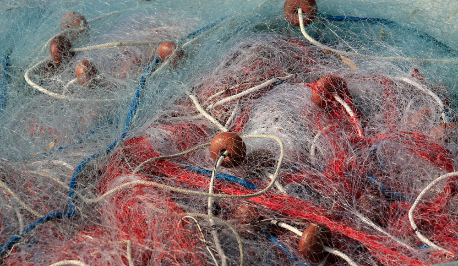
Checking: how far is the spot at <184, 130> from the round net float seen at <314, 242>?
41.5 cm.
How much distance separates the camera from the round net float seen at <314, 242>?
75.4 cm.
From this vantage point, how far off is the spot at <184, 130>?
101.9 cm.
What distance is the spot at <186, 124> from the camera at?
103.2 cm.
What's the depth of the spot at <337, 126> in this frame?
98.6 cm.
How far does the camera sit from the spot at <314, 179>?
90.4 cm.
